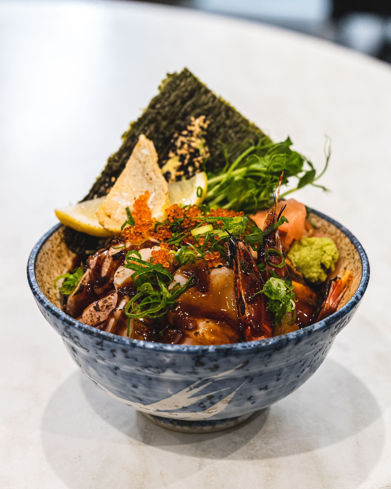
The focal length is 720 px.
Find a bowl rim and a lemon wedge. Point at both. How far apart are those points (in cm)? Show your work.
Bowl rim: pixel (205, 349), depth ≈ 28.8 cm
Lemon wedge: pixel (83, 217), depth ≈ 39.5 cm
Offset in the image plane ≈ 8.7 cm
Depth offset = 39.5 - 28.8 = 10.7 cm
Distance = √(offset in the image plane² + depth offset²) = √(8.7² + 10.7²) = 13.8 cm
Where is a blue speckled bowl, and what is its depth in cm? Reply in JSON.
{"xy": [188, 367], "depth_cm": 29.3}
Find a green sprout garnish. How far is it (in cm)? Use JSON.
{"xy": [260, 176], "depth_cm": 40.6}
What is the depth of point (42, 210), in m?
0.565
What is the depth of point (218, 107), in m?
0.436
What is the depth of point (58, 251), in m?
0.385
